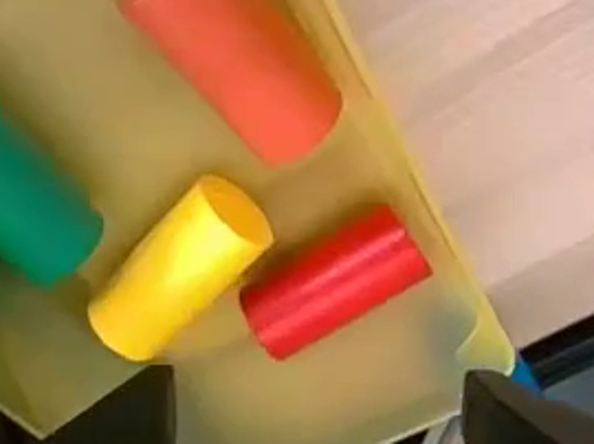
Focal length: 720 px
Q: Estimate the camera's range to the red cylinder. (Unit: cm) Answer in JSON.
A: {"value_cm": 23.2}
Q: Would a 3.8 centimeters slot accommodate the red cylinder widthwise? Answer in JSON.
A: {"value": true}
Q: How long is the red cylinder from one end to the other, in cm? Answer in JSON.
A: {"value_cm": 6.0}
